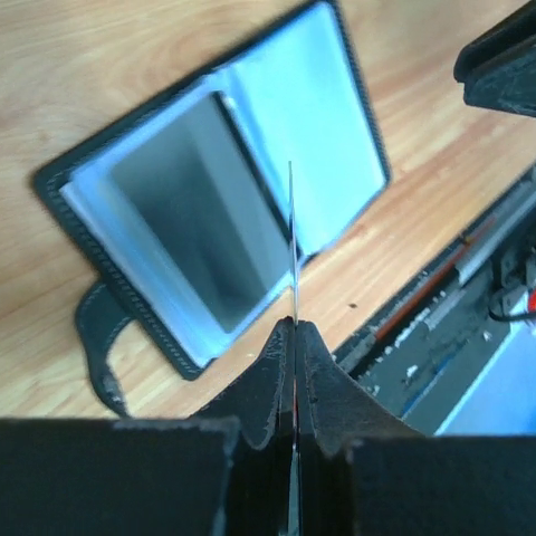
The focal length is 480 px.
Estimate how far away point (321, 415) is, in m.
0.08
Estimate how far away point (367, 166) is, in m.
0.25
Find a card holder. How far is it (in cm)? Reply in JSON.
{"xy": [164, 194], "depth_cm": 17.6}
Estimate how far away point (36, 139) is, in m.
0.15
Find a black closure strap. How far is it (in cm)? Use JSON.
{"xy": [102, 317], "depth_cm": 17.4}
